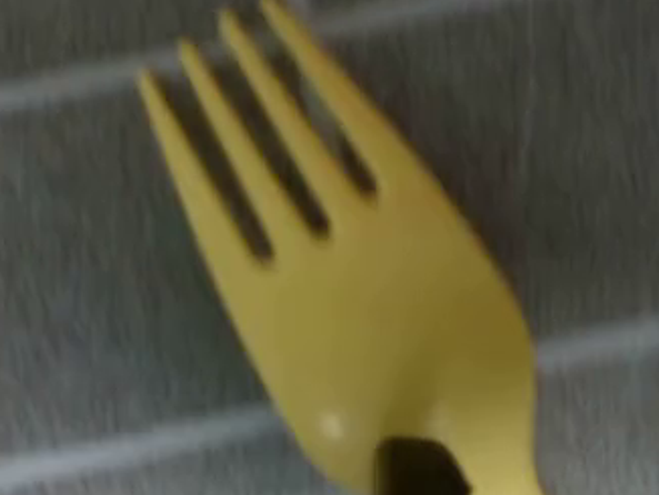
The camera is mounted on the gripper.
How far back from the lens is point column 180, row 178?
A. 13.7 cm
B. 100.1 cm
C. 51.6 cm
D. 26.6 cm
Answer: A
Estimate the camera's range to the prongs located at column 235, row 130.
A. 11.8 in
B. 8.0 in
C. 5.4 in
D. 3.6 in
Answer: C
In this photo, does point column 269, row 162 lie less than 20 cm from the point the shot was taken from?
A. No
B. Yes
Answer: B
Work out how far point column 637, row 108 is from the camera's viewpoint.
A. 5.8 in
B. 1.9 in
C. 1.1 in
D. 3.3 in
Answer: A
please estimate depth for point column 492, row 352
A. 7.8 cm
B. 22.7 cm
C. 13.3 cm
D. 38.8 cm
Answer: C
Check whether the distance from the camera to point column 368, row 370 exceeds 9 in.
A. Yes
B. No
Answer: B
